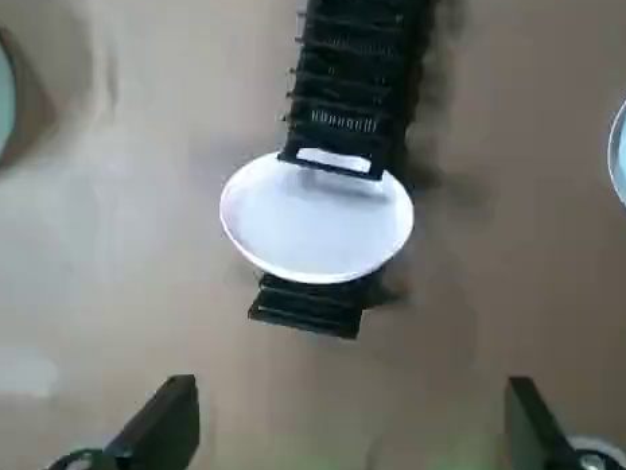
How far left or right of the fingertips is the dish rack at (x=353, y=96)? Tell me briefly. It comes to 1 inch left.
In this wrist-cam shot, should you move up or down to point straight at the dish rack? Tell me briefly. In the picture, up.
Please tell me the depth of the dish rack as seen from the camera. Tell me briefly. Its depth is about 21 inches.
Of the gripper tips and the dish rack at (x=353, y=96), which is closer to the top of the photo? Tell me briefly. The dish rack at (x=353, y=96) is nearer the top of the photo than the gripper tips.
